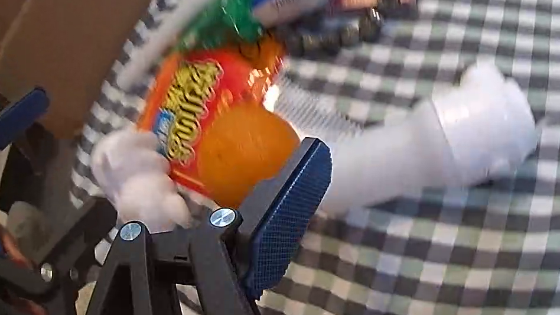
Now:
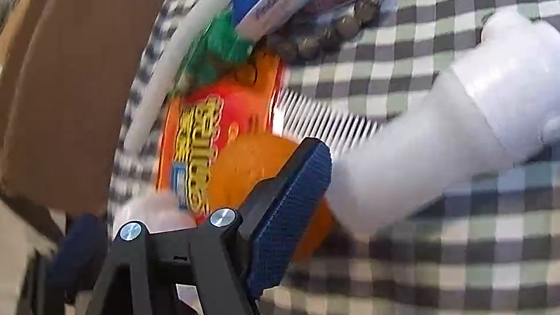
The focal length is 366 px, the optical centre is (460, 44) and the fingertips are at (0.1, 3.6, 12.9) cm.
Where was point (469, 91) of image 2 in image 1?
[441, 122]
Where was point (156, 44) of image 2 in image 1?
out of view
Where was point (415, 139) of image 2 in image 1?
[388, 149]
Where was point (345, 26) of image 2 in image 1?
[348, 37]
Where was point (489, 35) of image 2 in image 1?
[466, 81]
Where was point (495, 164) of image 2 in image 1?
[447, 183]
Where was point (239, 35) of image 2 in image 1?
[253, 17]
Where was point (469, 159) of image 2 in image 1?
[429, 175]
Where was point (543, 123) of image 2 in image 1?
[492, 161]
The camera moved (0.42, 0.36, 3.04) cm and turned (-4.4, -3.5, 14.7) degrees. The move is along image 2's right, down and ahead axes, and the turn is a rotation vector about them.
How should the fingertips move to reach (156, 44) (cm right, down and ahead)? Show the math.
Match in image 1: out of view, so can't triangulate
Estimated depth ≈ 20.7 cm
Right of the camera ≈ -23.3 cm
Down from the camera ≈ 0.0 cm
Offset = (right, down, depth) - fingertips = (-23.3, 0.0, 20.7) - (0.1, 3.6, 12.9) = (-23.4, -3.6, 7.8) cm
Is that point where the fingertips would close? no
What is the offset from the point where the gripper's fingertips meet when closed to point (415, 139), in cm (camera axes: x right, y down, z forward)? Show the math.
Match in image 1: (388, 149)
Lens distortion: small
Without the rotation = (388, 149) rotated by (4.4, 3.5, -14.7) degrees = (436, 130)
Shift in x = 436 - 415 = 21 px
Pixels from centre = 436 - 460 = -24 px
Depth = (focal length × move right - pixels from centre × move ahead) / shift = (366 × 0.42 - (-24) × 3.04) / 21 = (153.72 - (-72.96)) / 21 = 226.68 / 21 = 10.8 cm
Right of the camera = (x - centre x) × depth / focal length = (415 - 460) × 10.8 / 366 = -1.3 cm
Down from the camera = (y - centre y) × depth / focal length = (139 - 44) × 10.8 / 366 = 2.8 cm
Offset = (right, down, depth) - fingertips = (-1.3, 2.8, 10.8) - (0.1, 3.6, 12.9) = (-1.4, -0.8, -2.1) cm
Is that point where the fingertips would close? maybe
